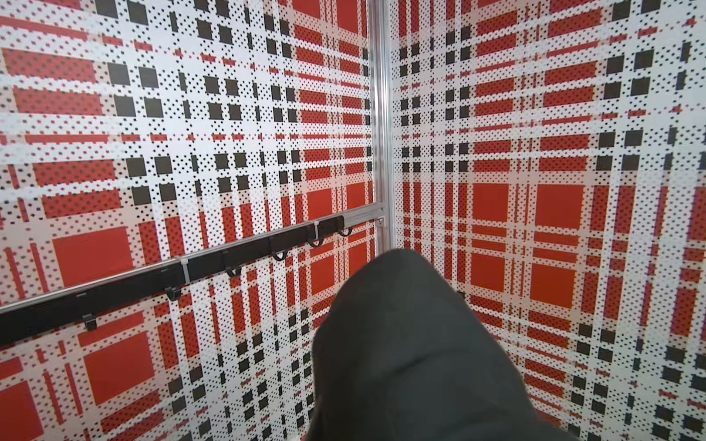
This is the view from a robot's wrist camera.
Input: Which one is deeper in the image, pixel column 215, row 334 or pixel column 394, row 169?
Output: pixel column 394, row 169
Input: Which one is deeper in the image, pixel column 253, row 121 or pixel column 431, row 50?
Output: pixel column 431, row 50
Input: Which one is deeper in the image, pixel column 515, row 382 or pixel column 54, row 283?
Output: pixel column 54, row 283
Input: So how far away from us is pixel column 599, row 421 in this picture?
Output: 54.5 cm
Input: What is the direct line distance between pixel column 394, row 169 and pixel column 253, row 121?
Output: 36.8 cm
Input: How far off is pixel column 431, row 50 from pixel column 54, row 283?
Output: 70.3 cm
